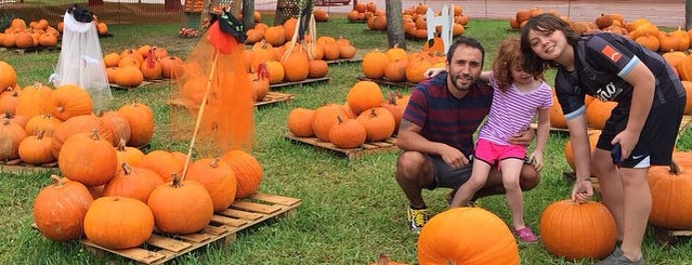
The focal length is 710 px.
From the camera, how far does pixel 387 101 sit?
21.1 ft

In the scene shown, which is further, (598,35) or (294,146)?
(294,146)

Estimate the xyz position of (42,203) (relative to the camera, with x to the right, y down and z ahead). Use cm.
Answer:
(-158, 37, 369)

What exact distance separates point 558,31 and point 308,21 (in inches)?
272

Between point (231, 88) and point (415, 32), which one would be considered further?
point (415, 32)

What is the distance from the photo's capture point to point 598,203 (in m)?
3.65

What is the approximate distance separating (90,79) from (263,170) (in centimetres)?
285

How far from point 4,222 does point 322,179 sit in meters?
2.13

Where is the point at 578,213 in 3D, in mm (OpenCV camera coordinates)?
(1172, 409, 3564)

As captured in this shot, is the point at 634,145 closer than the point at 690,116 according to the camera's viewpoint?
Yes

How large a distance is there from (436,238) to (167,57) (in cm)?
737

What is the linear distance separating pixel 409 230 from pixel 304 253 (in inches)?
26.5

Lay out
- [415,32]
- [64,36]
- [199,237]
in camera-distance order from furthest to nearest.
[415,32]
[64,36]
[199,237]

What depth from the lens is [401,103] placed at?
20.5 feet

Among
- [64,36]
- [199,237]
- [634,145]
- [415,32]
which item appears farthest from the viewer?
[415,32]

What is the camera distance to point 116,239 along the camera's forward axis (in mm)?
3537

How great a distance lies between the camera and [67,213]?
3.65m

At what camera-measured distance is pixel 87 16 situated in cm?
753

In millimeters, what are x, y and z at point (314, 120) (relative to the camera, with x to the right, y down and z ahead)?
(-266, -101, 5992)

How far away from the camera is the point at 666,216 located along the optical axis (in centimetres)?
366

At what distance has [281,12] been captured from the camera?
14812 millimetres

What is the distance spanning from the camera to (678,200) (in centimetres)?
363

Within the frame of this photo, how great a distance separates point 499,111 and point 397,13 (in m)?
8.17
